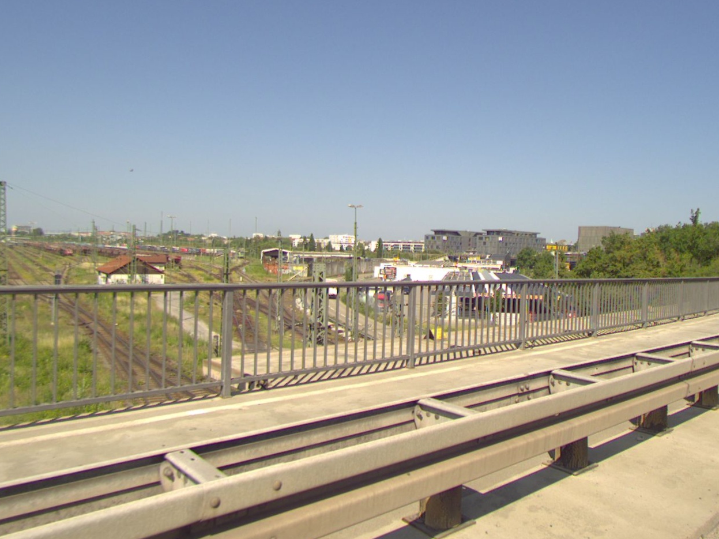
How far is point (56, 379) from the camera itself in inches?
1464

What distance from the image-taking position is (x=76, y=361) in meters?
44.7

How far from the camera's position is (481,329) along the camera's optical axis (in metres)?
10.1

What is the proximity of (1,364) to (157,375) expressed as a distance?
451 inches

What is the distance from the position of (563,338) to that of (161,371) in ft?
134

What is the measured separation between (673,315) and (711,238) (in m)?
70.2

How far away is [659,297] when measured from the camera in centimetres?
1187

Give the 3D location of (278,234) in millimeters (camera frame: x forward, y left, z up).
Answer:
(64550, 9031, 3748)

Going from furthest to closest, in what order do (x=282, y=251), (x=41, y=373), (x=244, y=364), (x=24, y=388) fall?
(x=282, y=251) > (x=244, y=364) > (x=41, y=373) > (x=24, y=388)

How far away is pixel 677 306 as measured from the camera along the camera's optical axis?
42.0ft

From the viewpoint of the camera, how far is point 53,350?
4605cm

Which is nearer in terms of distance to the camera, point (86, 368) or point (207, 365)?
point (86, 368)

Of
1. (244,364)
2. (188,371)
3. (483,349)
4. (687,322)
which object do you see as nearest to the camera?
(483,349)

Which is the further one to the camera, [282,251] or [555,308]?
[282,251]

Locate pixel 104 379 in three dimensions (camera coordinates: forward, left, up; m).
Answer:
(40.96, 17.98, -7.42)

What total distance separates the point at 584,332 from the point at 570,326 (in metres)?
0.87

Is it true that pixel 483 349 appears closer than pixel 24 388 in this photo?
Yes

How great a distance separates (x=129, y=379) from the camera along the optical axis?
139 feet

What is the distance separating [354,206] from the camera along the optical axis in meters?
38.9

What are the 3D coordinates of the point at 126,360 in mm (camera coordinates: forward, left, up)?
(49169, 19687, -7395)

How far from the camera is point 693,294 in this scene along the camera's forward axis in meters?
13.6

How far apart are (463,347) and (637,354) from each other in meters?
2.82

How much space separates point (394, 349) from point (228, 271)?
37.0 metres
